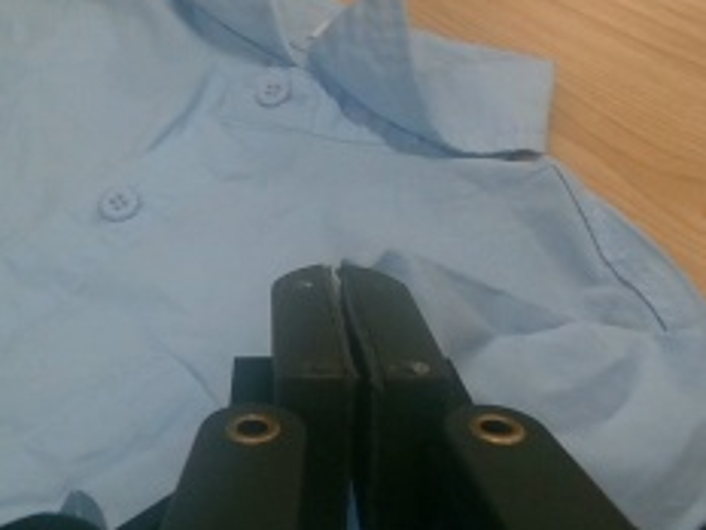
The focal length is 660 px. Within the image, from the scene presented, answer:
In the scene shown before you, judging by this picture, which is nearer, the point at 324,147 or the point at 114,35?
the point at 324,147

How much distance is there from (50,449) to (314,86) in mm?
139

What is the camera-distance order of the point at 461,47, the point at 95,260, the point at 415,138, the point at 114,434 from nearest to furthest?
1. the point at 114,434
2. the point at 95,260
3. the point at 415,138
4. the point at 461,47

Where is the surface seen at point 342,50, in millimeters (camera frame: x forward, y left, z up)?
(209, 4, 67)

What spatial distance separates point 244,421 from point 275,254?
0.118 meters

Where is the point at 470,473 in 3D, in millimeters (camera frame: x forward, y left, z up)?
(67, -11, -21)

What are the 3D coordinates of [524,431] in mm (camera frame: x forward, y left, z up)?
(73, -18, -18)

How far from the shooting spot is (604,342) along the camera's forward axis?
13.1cm

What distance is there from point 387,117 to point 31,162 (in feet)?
0.386

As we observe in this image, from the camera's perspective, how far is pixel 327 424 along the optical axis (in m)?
0.079

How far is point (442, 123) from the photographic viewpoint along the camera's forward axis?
20.3 centimetres

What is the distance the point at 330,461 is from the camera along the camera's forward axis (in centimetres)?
7.9

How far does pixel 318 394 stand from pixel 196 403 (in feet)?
0.296

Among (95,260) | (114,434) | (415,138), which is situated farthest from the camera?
(415,138)

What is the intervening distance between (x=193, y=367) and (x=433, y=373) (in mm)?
101

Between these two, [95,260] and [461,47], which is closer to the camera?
[95,260]

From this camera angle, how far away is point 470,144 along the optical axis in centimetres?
20.0

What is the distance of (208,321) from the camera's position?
0.175m

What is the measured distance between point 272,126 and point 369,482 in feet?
0.515

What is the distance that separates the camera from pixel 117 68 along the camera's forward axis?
23.9 centimetres

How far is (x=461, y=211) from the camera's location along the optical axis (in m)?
0.193

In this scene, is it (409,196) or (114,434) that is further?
(409,196)

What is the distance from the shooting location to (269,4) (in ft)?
0.712
